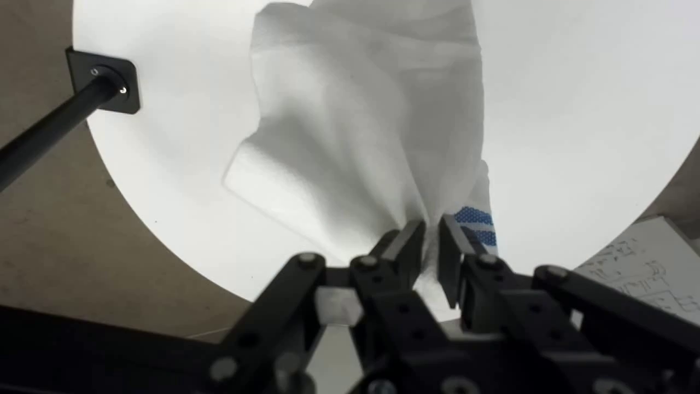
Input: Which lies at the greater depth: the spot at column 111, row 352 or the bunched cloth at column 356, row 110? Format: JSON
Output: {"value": "spot at column 111, row 352"}
